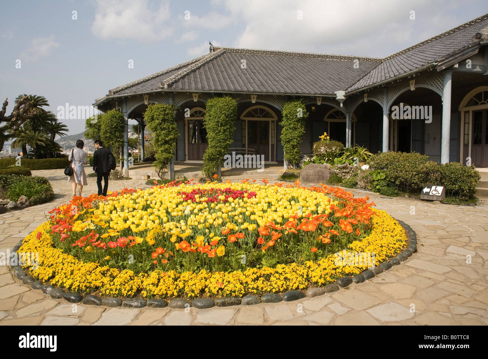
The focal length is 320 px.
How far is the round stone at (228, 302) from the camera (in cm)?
307.2
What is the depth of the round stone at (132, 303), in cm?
306.1
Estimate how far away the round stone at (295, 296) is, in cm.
319.3
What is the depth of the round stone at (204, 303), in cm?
304.5
